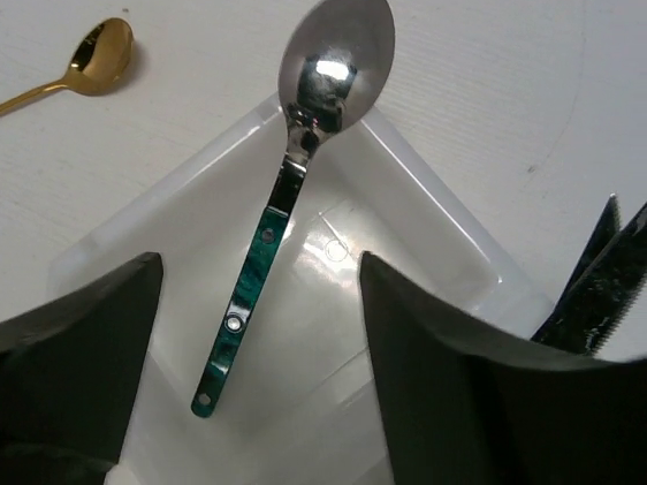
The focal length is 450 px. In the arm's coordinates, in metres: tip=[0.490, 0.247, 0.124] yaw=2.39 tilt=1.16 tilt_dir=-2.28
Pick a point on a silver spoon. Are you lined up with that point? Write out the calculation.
Silver spoon: at (339, 55)
Where the gripper would land if it went straight down: (286, 293)
Gap right in the image ≈ 0.028 m
Gap up in the image ≈ 0.077 m
Image right, in the arm's axes = (cos(yaw), sin(yaw)) = (cos(2.39), sin(2.39)) = (-0.731, 0.683)
Image up, in the arm's axes = (-sin(yaw), cos(yaw)) = (-0.683, -0.731)
Move = gap right × image right + gap up × image up = 0.028 × (-0.731, 0.683) + 0.077 × (-0.683, -0.731) = (-0.073, -0.037) m
Target = tip + move = (0.490, 0.247) + (-0.073, -0.037) = (0.417, 0.210) m
Length of the move = √((-0.073)² + (-0.037)²) = 0.082 m
Lined up (within 0.02 m)? 0.082 ≥ 0.02, so no
